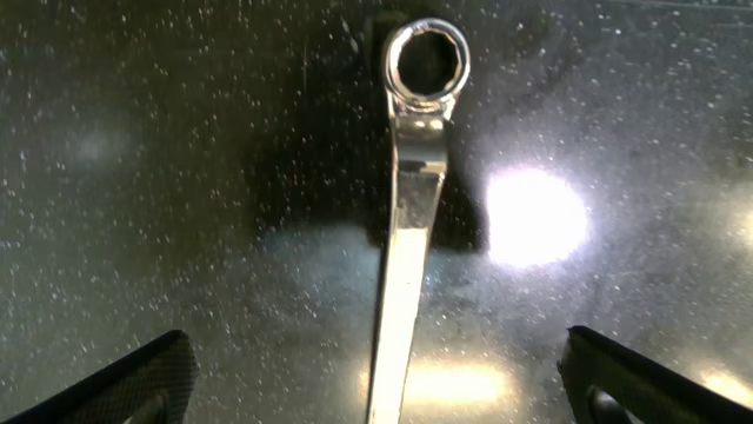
Q1. The distance from the gripper fingertips to the shiny wrench at pixel (419, 112) is what?
A1. About 6.5cm from the shiny wrench at pixel (419, 112).

